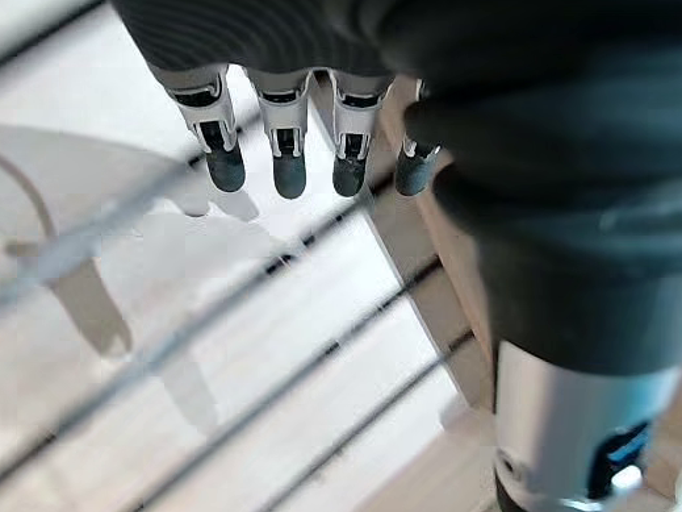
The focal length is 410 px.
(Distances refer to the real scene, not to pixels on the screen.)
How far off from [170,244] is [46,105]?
2.85 inches

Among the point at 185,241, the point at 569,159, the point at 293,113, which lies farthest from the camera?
the point at 185,241

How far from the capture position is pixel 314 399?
263 millimetres

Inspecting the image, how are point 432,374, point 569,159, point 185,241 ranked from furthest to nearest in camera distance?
point 432,374 > point 185,241 > point 569,159

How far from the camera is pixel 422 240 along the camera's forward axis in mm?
265

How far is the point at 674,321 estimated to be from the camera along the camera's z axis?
49 mm

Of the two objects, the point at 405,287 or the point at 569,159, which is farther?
the point at 405,287

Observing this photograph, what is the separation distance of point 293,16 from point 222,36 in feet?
0.05

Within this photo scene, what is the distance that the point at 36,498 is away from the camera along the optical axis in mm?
202

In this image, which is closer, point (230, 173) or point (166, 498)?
point (230, 173)

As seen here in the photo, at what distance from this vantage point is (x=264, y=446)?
0.26 meters

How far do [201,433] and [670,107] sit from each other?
0.836 ft

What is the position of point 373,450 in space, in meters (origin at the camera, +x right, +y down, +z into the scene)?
(0.024, 0.144, 0.298)

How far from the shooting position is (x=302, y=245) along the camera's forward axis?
23.0 centimetres

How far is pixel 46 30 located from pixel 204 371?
0.17 metres

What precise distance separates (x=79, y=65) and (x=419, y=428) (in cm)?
30.3

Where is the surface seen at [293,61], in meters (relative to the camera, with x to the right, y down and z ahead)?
(-0.009, -0.036, 0.079)

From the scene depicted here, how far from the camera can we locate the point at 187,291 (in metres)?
0.21

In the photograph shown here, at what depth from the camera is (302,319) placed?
24.2 centimetres

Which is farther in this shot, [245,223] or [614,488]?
[245,223]

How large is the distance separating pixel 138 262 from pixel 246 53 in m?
0.14

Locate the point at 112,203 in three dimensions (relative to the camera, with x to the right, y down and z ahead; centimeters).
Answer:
(-10.2, -2.3, 18.1)

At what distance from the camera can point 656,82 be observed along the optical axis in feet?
0.13
